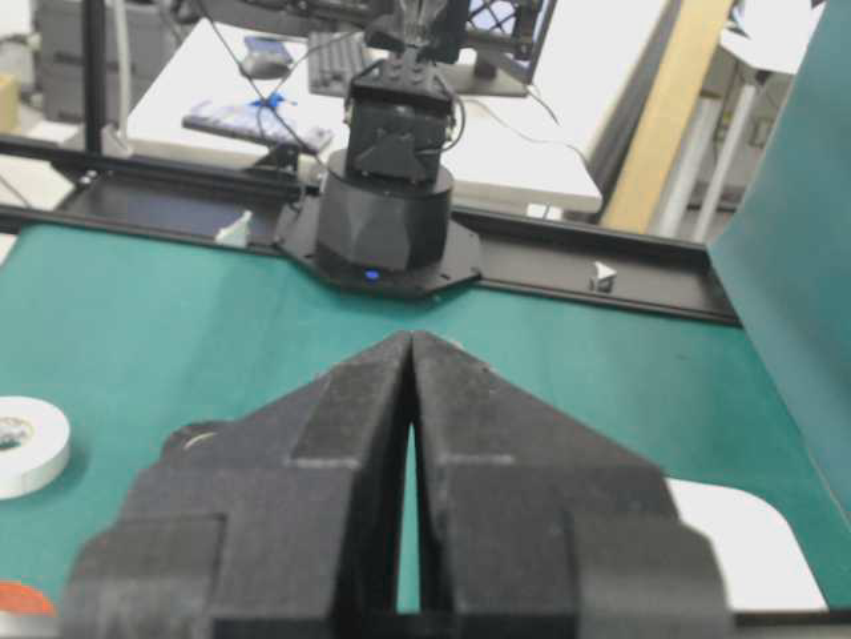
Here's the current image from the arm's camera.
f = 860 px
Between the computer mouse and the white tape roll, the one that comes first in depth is the white tape roll.
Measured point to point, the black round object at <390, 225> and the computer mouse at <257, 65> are 738 mm apart.
